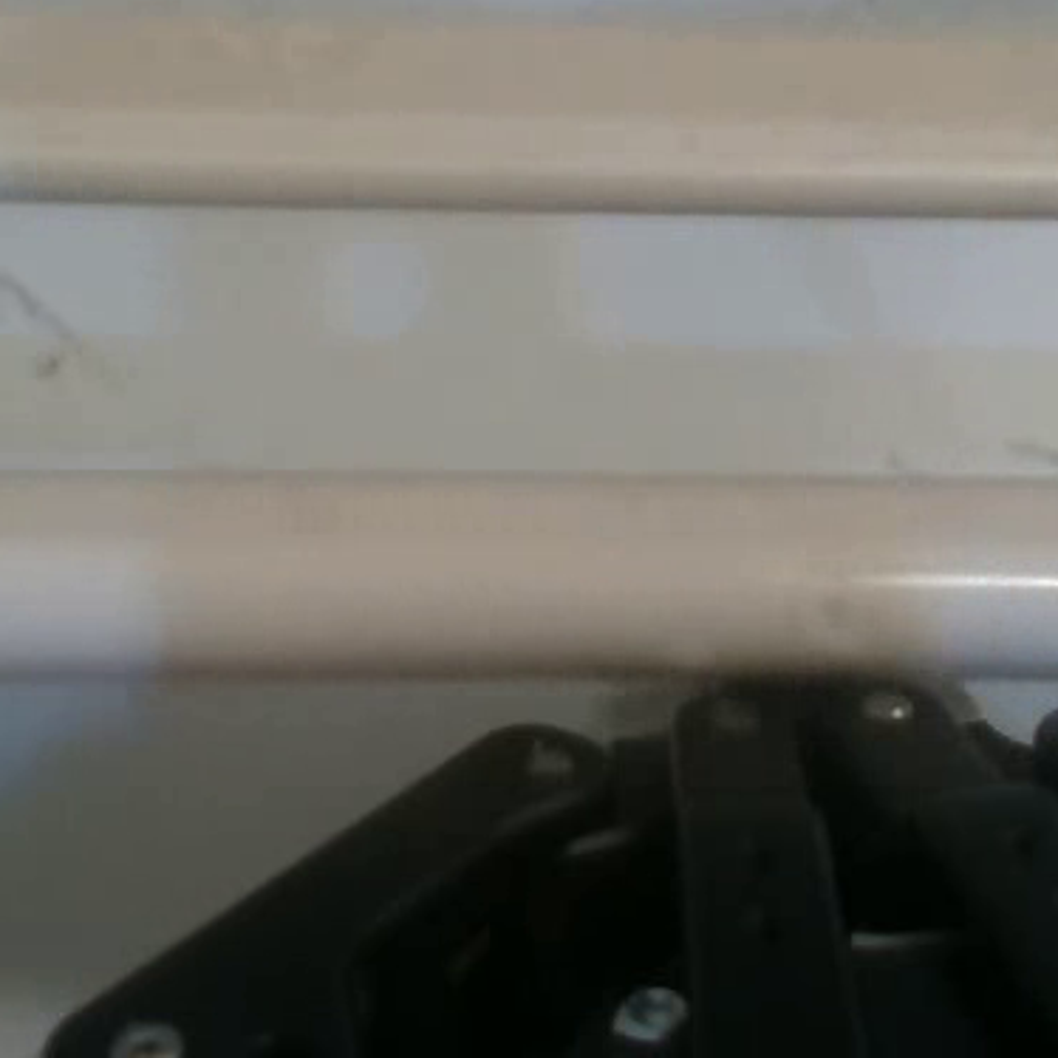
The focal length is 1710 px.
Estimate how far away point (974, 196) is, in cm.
14.7
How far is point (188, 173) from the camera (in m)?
0.144
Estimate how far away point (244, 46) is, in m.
0.153
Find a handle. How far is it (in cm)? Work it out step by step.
Position in the image: (445, 564)
Endpoints: (444, 482), (444, 671)
Size in pixels = 671 - 482 = 189 px
Physical size ~ 1.8 cm
Distance = focal length * physical size / size in pixels = 1710 * 1.8 / 189 = 16.3 cm
